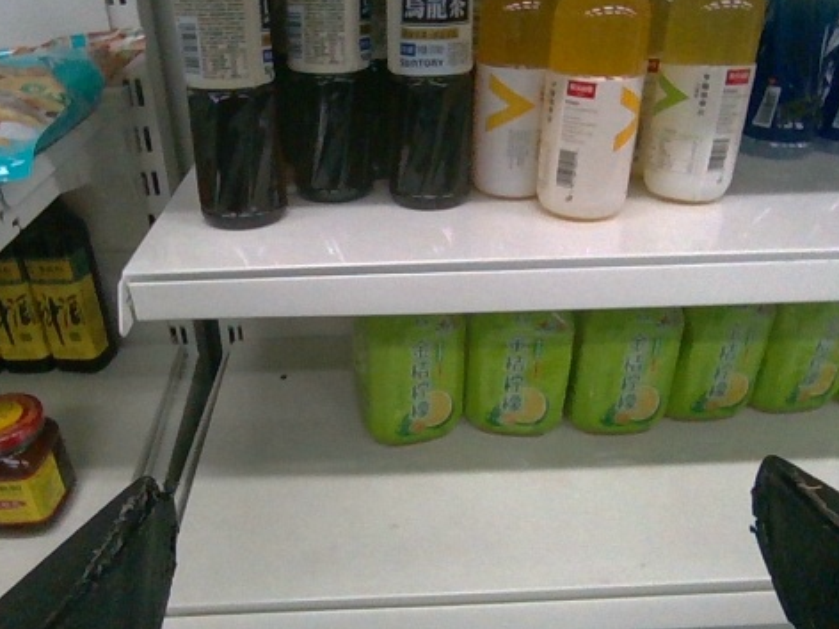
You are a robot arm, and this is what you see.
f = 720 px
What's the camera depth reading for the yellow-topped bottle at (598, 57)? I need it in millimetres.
About 469 mm.
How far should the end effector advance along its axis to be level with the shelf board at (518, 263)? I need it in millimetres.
About 358 mm.
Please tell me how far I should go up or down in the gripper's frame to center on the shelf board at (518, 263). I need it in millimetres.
134 mm down.
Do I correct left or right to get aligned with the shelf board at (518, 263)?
Right.
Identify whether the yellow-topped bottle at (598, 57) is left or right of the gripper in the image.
Right.
